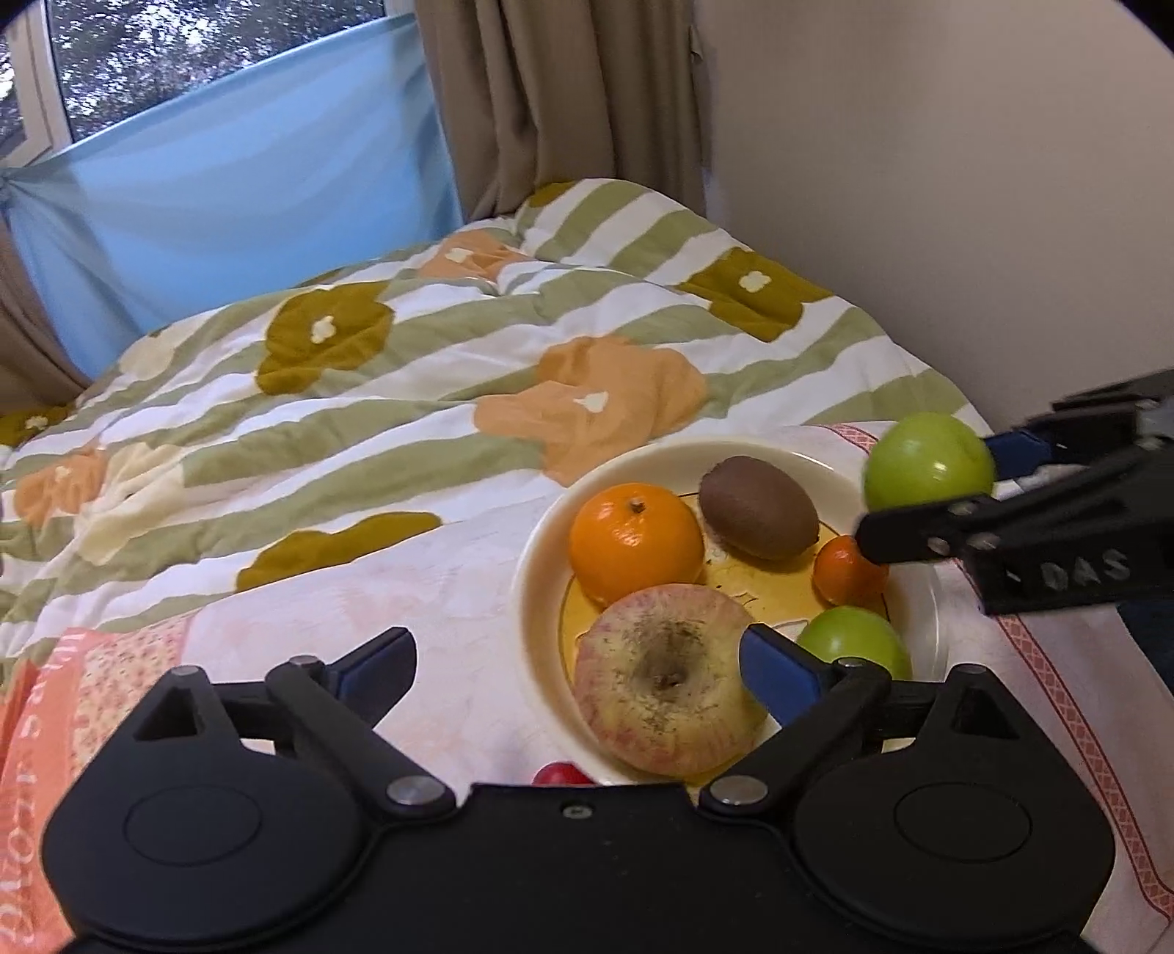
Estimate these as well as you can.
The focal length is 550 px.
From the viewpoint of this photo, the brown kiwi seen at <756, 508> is 25.5 centimeters away.
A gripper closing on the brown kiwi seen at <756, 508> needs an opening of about 6.1 centimeters.
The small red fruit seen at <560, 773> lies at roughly 19.6 centimeters from the camera.
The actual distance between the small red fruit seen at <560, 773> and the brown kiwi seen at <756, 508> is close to 15.1 centimeters.
